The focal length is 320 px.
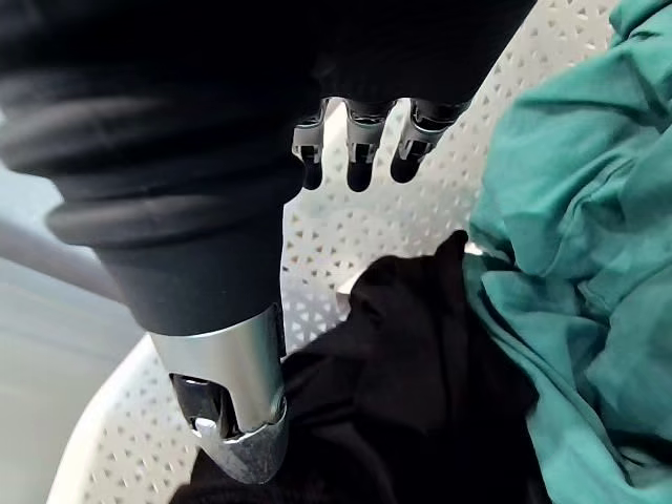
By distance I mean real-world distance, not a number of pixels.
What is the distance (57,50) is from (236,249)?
33 millimetres

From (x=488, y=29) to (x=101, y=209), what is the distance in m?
0.077

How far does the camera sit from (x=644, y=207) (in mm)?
123

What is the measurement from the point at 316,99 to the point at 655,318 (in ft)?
0.458

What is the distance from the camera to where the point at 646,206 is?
0.122 metres

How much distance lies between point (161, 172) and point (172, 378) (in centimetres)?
4.1

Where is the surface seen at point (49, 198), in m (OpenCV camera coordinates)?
(-0.295, -0.068, 0.332)

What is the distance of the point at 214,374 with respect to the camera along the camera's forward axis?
0.204ft

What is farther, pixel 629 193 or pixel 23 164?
pixel 629 193

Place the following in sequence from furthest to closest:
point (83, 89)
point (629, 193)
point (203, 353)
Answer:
point (629, 193), point (203, 353), point (83, 89)

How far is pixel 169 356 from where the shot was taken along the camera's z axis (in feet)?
0.199

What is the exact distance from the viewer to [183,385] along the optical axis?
63mm

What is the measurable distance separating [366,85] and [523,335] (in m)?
0.148

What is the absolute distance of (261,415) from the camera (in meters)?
0.070

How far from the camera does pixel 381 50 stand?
6.3 centimetres

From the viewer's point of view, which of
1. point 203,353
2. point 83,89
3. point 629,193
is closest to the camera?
point 83,89

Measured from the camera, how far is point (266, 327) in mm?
64

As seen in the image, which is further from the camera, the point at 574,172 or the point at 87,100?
the point at 574,172

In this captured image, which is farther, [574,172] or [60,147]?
[574,172]

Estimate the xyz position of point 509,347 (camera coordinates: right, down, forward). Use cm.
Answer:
(9.2, 4.3, 16.2)

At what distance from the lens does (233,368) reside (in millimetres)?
63

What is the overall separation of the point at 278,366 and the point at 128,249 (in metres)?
0.038

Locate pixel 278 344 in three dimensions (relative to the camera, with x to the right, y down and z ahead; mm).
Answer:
(-11, 18, 70)
